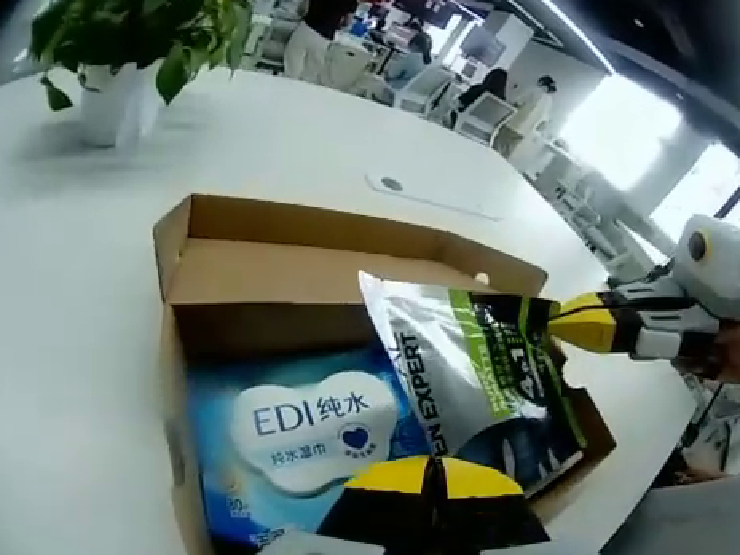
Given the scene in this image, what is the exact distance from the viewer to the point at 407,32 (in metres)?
2.444

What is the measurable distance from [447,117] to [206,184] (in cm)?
305.5

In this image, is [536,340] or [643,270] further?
[643,270]

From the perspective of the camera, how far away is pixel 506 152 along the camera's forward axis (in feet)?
10.704

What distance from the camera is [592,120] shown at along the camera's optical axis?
379.3cm

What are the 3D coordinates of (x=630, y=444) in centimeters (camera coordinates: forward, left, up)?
(32.2, -35.7, -23.5)

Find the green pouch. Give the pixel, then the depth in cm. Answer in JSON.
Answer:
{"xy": [469, 366], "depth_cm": 15.3}

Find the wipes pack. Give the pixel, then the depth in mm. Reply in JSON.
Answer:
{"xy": [294, 421], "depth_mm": 186}

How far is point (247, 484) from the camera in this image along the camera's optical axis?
5.93 inches

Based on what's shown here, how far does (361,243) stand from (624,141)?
5.018m

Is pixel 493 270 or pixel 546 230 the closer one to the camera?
pixel 493 270

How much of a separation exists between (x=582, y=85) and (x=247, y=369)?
5.768 metres

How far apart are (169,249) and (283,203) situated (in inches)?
5.89

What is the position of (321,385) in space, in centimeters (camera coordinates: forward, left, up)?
(21.1, 3.3, -6.9)

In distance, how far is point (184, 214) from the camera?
241mm

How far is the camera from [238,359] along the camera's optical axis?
0.200 metres

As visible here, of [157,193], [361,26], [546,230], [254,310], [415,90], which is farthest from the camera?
[361,26]

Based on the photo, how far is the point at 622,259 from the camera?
74.10 inches

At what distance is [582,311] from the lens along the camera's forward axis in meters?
0.196
